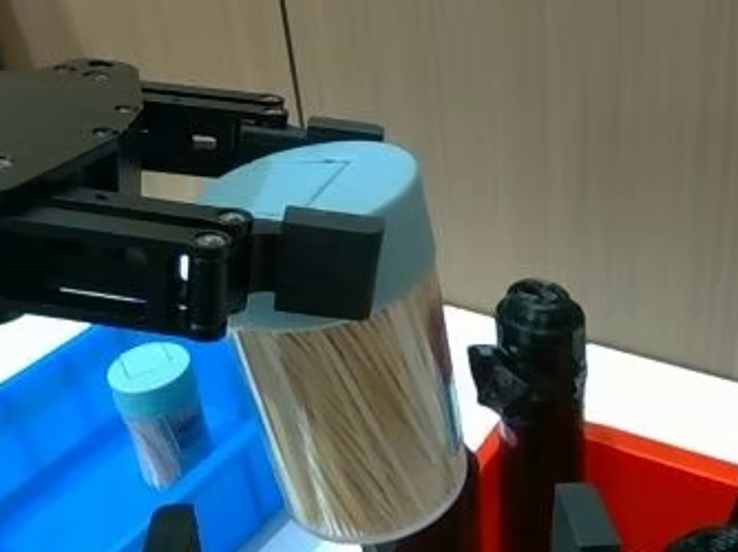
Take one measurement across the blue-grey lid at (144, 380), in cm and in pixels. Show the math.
Real span ≈ 4.8 cm
Edge pixels: (109, 383), (193, 376)
Apparent span = √((193 − 109)² + (383 − 376)²) = 84 px
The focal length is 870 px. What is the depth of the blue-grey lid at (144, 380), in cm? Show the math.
Depth = focal length × real span ÷ apparent span = 870 × 4.8 ÷ 84 = 49.7 cm
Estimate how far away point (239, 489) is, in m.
0.479
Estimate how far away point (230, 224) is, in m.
0.147
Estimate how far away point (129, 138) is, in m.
0.179
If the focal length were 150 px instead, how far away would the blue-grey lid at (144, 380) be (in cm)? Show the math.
Depth = focal length × real span ÷ apparent span = 150 × 4.8 ÷ 84 = 8.6 cm
